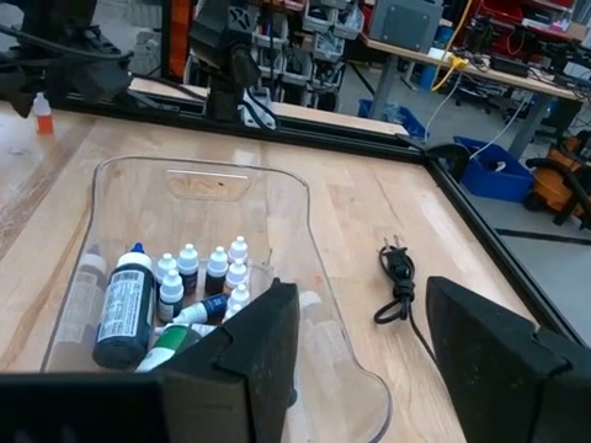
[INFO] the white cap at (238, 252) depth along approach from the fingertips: 0.226 metres
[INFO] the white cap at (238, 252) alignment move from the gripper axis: left: 0.088 metres and down: 0.091 metres
